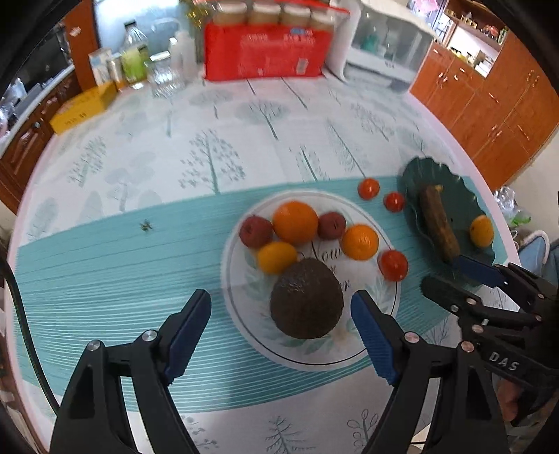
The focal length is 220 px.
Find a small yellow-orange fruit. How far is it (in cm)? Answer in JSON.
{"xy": [276, 257], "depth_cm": 19.1}
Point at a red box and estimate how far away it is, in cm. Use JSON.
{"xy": [266, 52], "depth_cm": 32.4}
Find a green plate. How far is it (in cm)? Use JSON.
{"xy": [454, 199], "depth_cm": 29.8}
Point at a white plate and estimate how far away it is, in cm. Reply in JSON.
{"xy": [249, 307], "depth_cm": 19.4}
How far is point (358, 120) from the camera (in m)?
0.361
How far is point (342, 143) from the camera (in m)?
0.317
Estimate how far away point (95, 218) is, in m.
0.205
